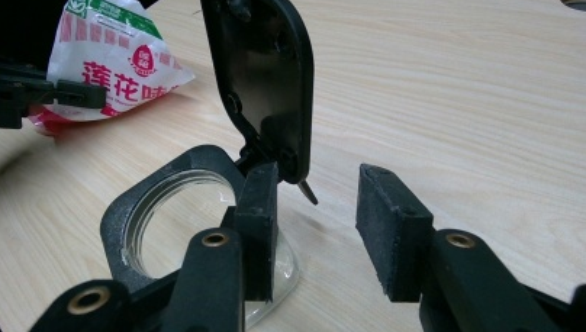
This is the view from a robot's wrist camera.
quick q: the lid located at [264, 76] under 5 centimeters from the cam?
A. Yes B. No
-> B
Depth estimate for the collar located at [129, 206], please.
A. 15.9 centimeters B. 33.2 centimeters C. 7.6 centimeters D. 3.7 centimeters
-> A
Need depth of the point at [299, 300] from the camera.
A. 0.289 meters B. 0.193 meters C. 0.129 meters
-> B
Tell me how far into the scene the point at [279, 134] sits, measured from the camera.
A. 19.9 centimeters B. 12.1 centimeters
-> B
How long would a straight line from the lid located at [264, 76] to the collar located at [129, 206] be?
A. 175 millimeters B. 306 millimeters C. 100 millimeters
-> C
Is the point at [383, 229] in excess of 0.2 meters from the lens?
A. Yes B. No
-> B
